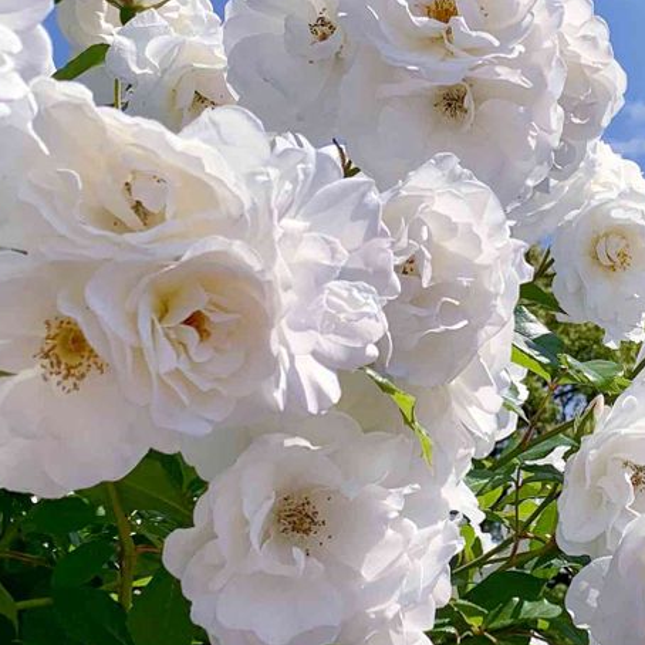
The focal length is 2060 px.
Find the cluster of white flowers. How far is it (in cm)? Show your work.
Location: (428, 50)
Endpoints: (226, 10), (624, 90)
Apparent span = sqrt((624 - 226)^2 + (90 - 10)^2) = 406 px
Actual span ≈ 15.0 cm
Depth = focal length * actual span / apparent span = 2060 * 15.0 / 406 = 76.1 cm
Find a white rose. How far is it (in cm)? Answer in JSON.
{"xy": [323, 559], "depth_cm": 64.5}
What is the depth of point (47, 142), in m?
0.596
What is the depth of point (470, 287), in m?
0.691
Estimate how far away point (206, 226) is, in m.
0.580
